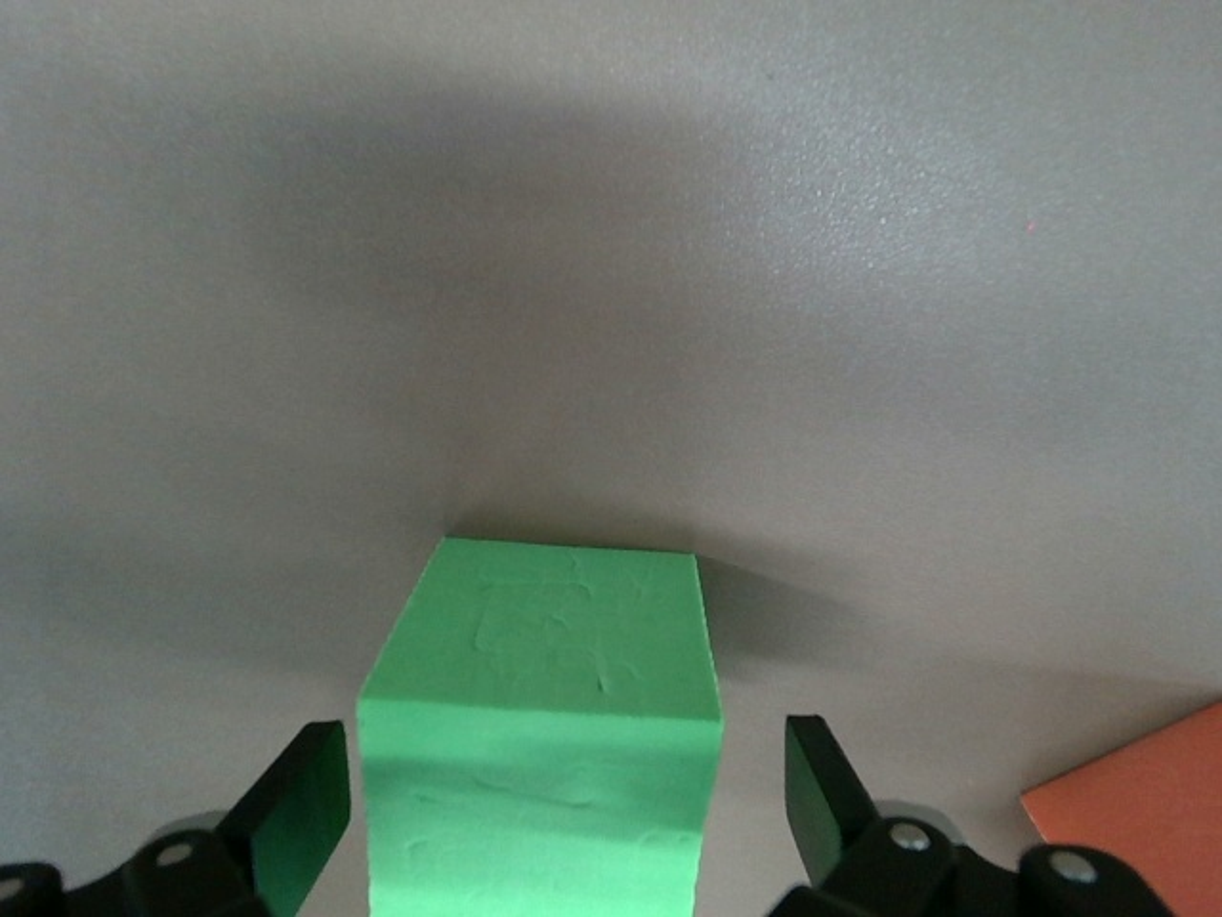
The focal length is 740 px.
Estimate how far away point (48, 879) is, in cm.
9.8
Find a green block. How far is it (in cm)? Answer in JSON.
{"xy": [541, 711], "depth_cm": 12.3}
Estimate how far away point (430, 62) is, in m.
0.139
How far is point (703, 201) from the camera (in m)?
0.146
